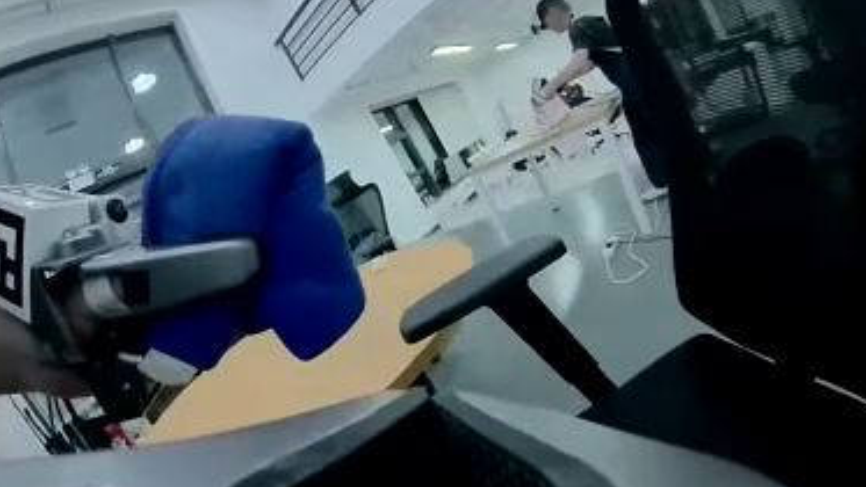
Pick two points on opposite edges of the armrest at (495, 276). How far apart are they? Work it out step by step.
Real size ≈ 23.8 cm
Edges: (400, 328), (562, 241)
Apparent size = √((562 − 400)² + (328 − 241)²) = 184 px
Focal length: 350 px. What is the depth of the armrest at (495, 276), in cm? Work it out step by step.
Distance from the camera = focal length × real size / apparent size = 350 × 23.8 / 184 = 45.3 cm
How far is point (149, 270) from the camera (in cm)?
14.8
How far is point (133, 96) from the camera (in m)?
3.509
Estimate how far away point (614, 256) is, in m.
1.860
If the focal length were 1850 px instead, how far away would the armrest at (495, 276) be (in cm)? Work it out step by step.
Distance from the camera = focal length × real size / apparent size = 1850 × 23.8 / 184 = 239.3 cm
